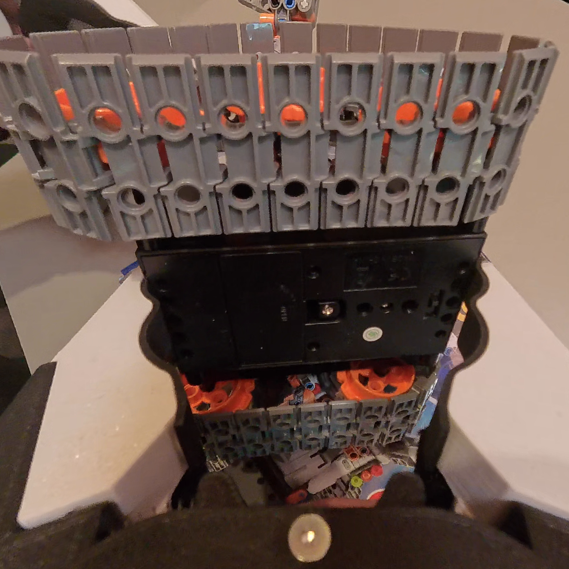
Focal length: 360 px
The spot at pixel (284, 373) is further than the spot at pixel (476, 45) by how much? Tell me briefly.
Estimated 5.6 cm.
So how far away from us is the spot at pixel (91, 503) in this picture? Tell me briefly.
5.9 cm or so.
At what distance from the camera does the spot at pixel (348, 215) appear? Tell me briefly.
9.1 cm or so.
How far from the camera would you say the spot at pixel (459, 123) is? Tell me briefly.
Roughly 7.8 cm from the viewpoint.
For the spot at pixel (245, 321) and the spot at pixel (529, 69), whose distance to the camera is larger? Answer in a sentence.
That's the spot at pixel (245, 321).
